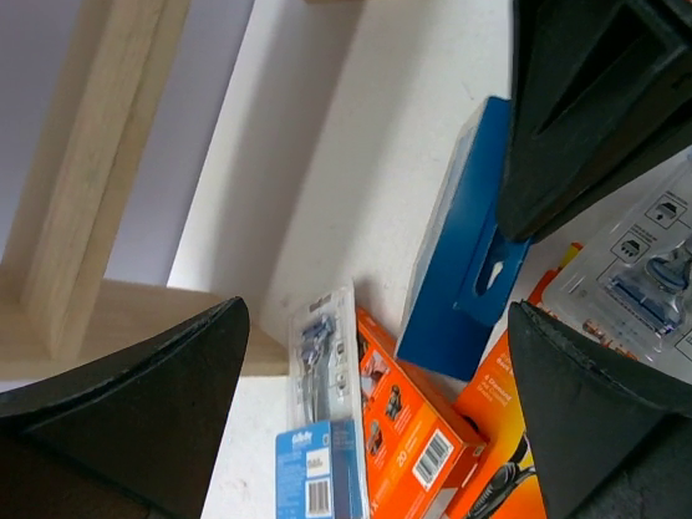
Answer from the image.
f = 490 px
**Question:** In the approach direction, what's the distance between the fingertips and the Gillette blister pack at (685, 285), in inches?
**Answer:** 2.7 inches.

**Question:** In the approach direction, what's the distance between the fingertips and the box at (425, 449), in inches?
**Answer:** 0.8 inches.

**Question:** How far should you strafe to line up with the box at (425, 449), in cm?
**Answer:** Right: 2.4 centimetres.

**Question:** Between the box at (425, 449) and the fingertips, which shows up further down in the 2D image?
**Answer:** The box at (425, 449).

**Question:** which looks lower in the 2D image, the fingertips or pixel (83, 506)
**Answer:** Pixel (83, 506).

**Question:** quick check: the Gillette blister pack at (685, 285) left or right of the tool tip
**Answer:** Right.

